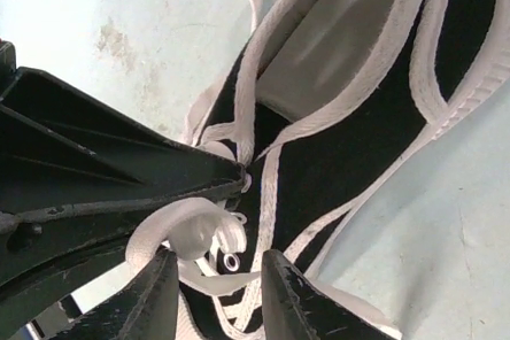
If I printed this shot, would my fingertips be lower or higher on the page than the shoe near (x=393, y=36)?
Lower.
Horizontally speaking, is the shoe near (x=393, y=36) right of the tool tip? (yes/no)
Yes.
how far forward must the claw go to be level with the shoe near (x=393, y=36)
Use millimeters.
41 millimetres.
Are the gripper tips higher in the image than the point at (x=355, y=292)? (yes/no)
Yes.
